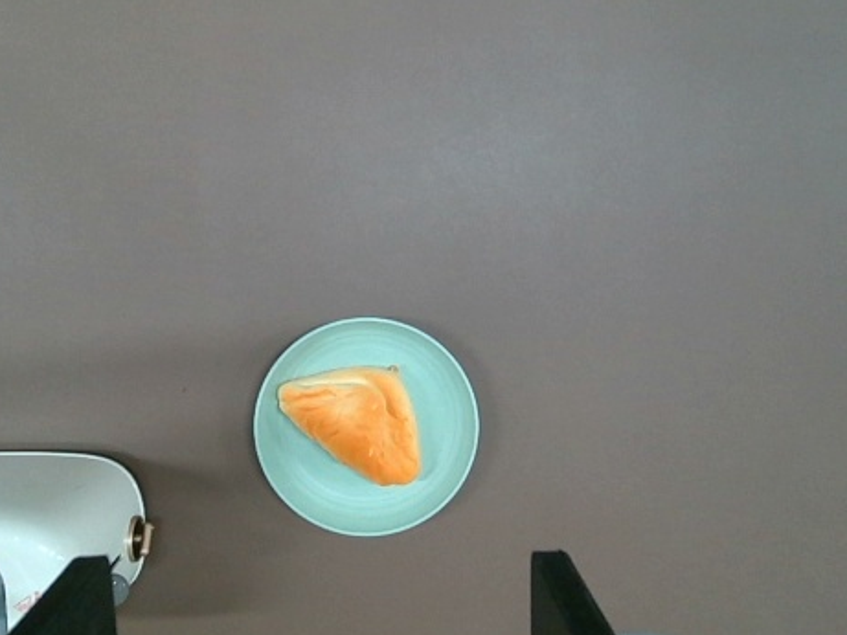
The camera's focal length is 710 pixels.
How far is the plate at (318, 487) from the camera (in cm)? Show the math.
Actual size ≈ 20.2 cm
Edge pixels: (254, 426), (478, 426)
Apparent size = 478 - 254 = 224 px
Distance = focal length * actual size / apparent size = 710 * 20.2 / 224 = 64.0 cm
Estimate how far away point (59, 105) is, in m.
0.625
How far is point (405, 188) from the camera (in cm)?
63.6
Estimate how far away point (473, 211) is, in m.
0.639
